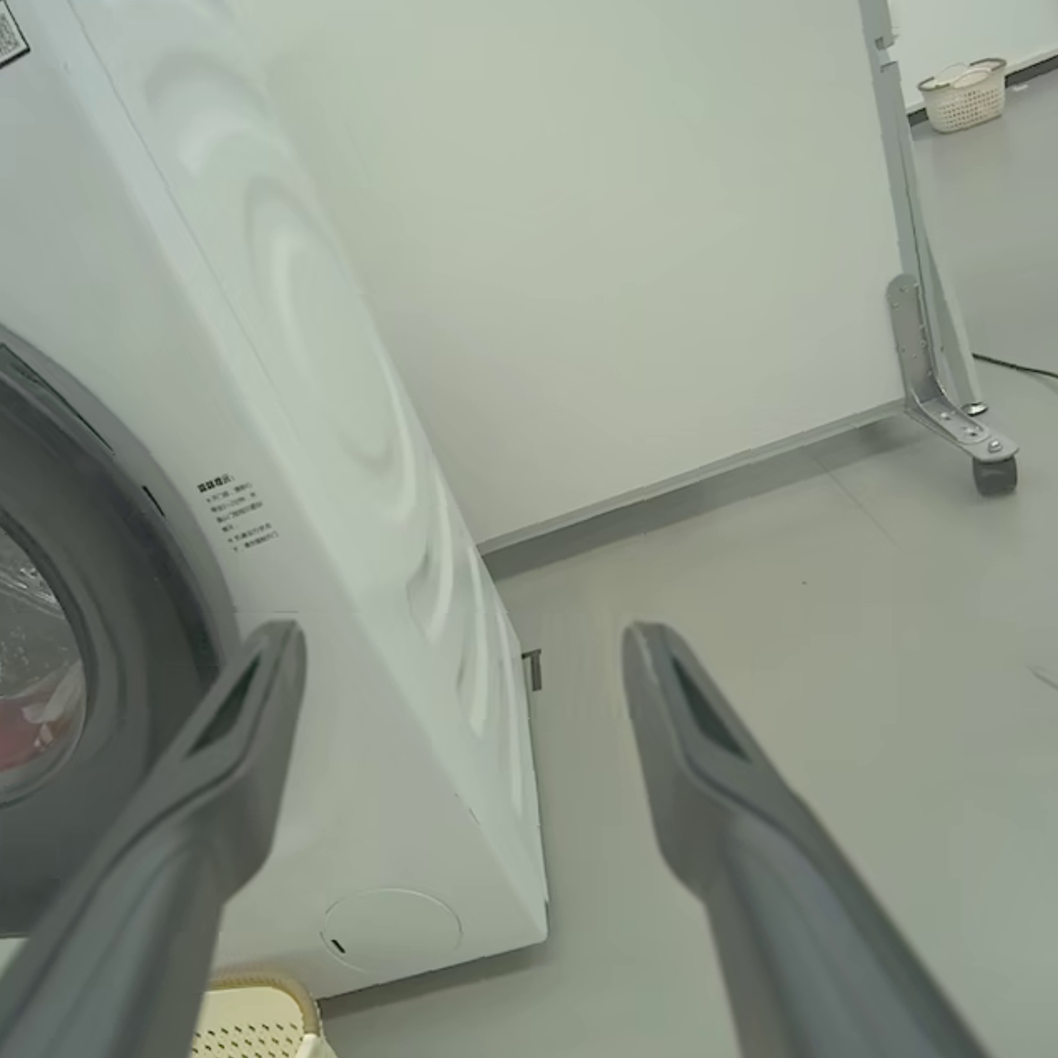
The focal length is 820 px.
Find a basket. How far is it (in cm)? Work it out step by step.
Location: (967, 93)
Endpoints: (926, 106), (1004, 85)
Apparent span = sqrt((1004 - 926)^2 + (106 - 85)^2) = 81 px
True span ≈ 20.5 cm
Depth = focal length * true span / apparent span = 820 * 20.5 / 81 = 207.5 cm
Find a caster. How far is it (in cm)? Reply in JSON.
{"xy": [989, 470], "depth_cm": 89.7}
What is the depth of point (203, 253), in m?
0.431
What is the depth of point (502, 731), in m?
0.745
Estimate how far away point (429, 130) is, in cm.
84.8
